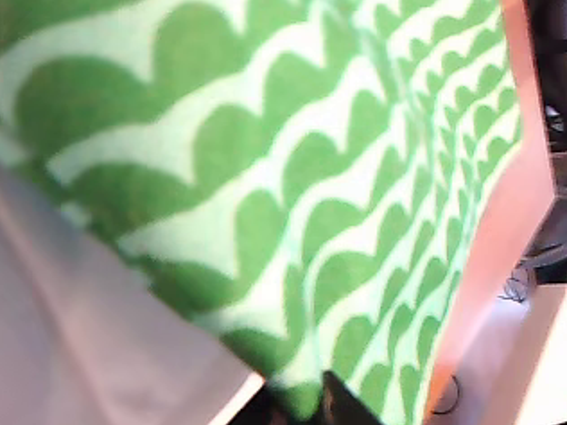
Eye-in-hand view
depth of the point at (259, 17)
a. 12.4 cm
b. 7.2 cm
a.
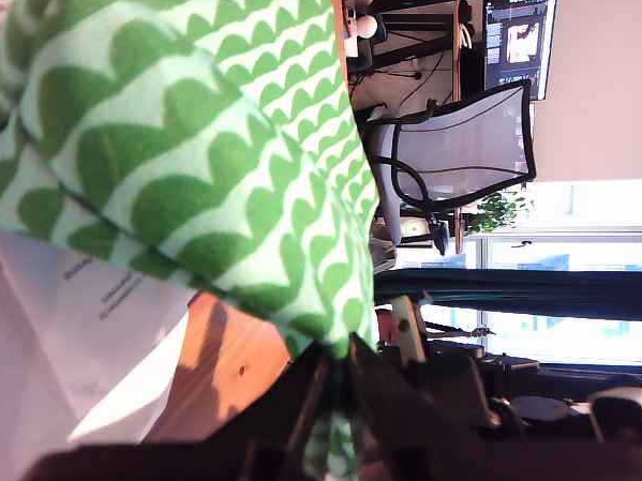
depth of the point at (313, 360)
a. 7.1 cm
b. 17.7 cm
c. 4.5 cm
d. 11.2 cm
d.
